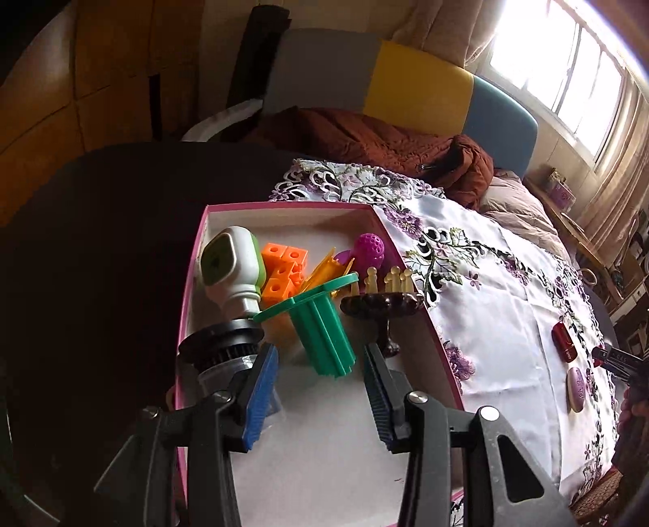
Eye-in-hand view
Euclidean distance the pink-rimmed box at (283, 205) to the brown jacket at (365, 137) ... 0.494 metres
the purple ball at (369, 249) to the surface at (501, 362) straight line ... 0.194 metres
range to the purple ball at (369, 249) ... 0.211 metres
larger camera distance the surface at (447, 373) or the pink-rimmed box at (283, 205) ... the pink-rimmed box at (283, 205)
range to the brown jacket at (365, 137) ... 0.596 metres
